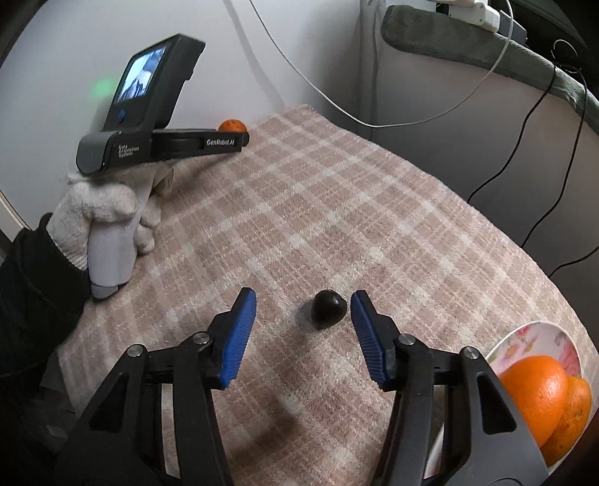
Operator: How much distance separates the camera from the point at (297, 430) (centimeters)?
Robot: 10.1 cm
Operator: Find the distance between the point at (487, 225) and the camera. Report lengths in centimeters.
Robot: 17.7 cm
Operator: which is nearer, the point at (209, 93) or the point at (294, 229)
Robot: The point at (294, 229)
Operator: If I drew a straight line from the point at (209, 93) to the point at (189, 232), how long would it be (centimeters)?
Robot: 18.7 cm
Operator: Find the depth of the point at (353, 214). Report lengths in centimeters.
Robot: 19.6 cm
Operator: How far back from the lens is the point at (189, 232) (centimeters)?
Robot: 19.4 cm
